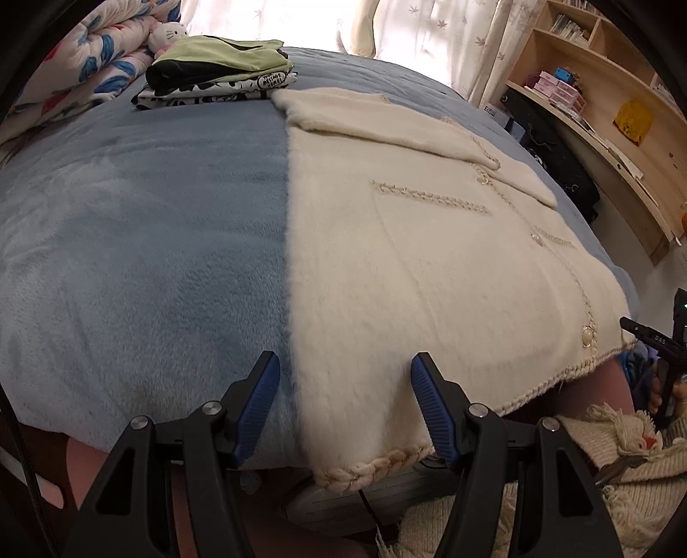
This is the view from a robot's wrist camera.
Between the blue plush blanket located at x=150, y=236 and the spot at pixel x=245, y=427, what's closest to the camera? the spot at pixel x=245, y=427
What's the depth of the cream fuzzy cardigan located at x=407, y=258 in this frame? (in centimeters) 16.8 cm
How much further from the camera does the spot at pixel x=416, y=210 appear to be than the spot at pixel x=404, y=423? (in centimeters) 10.7 cm
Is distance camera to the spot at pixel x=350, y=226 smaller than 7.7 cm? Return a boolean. false
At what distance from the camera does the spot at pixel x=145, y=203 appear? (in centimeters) 16.5 cm
